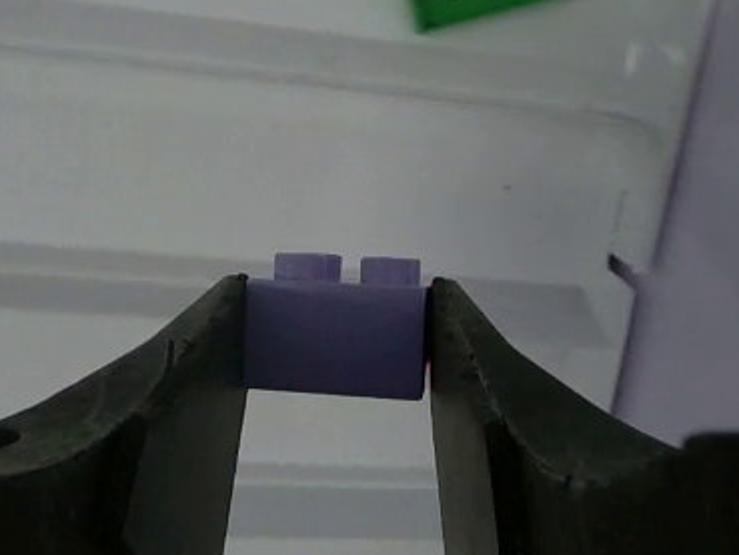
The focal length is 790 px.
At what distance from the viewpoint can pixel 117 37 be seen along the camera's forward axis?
0.25 metres

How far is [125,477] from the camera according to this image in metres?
0.07

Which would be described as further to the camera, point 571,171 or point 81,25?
point 571,171

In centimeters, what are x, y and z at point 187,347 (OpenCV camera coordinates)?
(-2.4, 0.9, 10.6)

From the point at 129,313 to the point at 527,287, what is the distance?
148mm

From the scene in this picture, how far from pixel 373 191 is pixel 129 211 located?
8.6 cm

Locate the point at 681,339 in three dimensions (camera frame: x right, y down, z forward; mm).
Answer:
(100, 19, 254)

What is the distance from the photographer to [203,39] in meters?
0.26

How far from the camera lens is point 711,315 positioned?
23.9 cm

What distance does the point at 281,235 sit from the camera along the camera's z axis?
0.28 meters

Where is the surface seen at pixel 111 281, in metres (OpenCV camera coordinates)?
(-0.091, 0.001, 0.278)

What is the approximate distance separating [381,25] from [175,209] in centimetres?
9.6

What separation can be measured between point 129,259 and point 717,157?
0.20 metres

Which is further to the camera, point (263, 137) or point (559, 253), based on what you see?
point (559, 253)

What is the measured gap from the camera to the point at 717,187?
0.24 m

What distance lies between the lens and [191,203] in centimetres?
27.4

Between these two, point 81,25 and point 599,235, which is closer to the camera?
point 81,25

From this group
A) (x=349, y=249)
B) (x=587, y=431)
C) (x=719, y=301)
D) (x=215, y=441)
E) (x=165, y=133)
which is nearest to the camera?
(x=587, y=431)

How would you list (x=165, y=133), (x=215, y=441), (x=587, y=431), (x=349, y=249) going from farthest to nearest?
(x=349, y=249) > (x=165, y=133) > (x=215, y=441) > (x=587, y=431)

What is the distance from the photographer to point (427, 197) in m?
0.29

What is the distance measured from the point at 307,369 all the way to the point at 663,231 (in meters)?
0.17

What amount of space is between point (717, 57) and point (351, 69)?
119mm

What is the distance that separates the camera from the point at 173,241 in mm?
277
